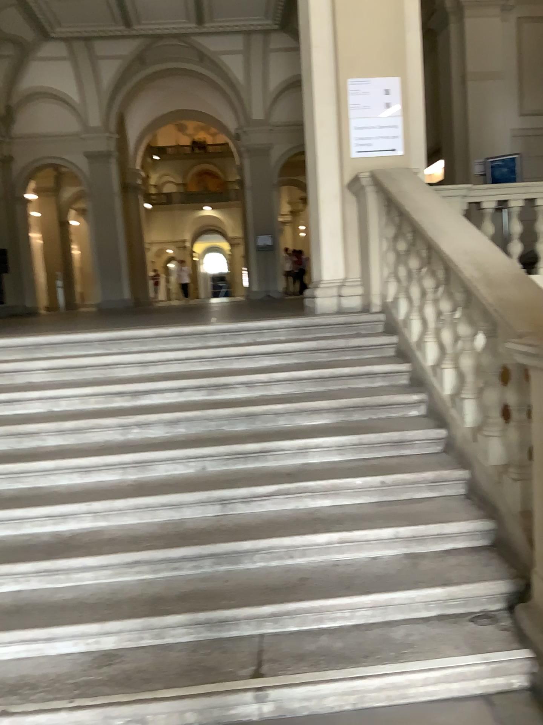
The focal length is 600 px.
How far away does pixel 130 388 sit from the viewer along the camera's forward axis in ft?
12.7

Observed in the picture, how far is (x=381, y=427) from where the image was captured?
3510mm

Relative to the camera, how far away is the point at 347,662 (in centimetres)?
227

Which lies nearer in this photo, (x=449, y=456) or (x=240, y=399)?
(x=449, y=456)

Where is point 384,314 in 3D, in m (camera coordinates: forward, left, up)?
(4.41, -0.84, 0.29)

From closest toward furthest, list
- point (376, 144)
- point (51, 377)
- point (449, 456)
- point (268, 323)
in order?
point (449, 456), point (51, 377), point (268, 323), point (376, 144)

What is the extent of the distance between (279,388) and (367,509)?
110 cm

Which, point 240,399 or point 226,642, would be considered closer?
point 226,642

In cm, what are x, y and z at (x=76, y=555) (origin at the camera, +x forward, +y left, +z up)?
(278, 89, -92)

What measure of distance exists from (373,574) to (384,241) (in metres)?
2.60

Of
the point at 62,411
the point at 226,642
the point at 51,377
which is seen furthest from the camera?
the point at 51,377

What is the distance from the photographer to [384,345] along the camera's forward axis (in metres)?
4.23

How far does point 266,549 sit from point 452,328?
148cm

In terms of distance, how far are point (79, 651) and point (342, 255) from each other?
346 cm

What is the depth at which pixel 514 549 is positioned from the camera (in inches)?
106

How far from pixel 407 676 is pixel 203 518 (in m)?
1.17

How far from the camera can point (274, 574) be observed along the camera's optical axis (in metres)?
2.63

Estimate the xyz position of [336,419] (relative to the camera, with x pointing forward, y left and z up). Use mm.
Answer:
(3574, -392, -381)

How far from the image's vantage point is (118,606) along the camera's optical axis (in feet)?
8.28

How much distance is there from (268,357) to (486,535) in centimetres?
184

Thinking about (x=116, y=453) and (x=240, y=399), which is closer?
(x=116, y=453)

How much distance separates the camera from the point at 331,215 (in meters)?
4.97

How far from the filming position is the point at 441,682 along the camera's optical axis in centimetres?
220
